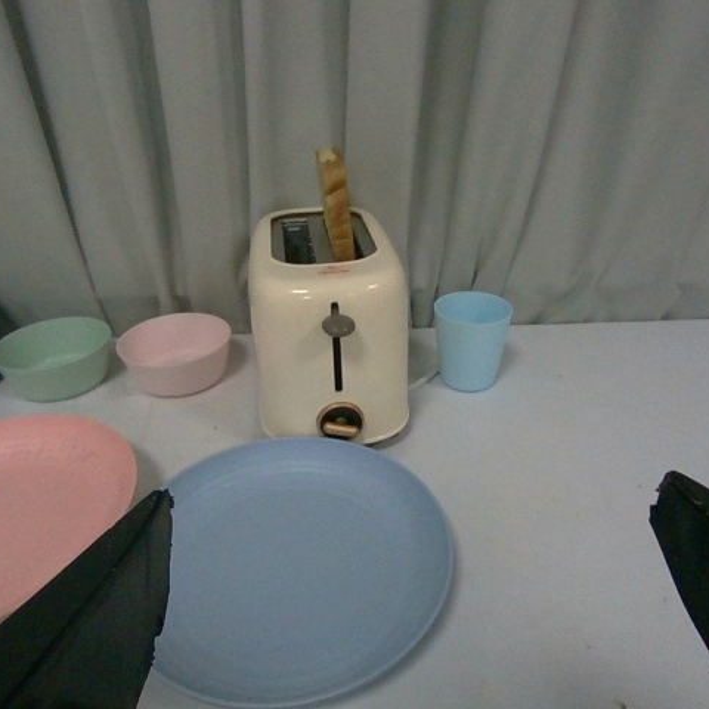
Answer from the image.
Compared with the jaws, the blue plate at (315,557) is off to the left.
In the wrist camera image, the vertical offset of the blue plate at (315,557) from the gripper's pointing line is 25.5 cm down.
Along the gripper's pointing direction, the blue plate at (315,557) lies ahead of the fingertips by 21.2 cm.
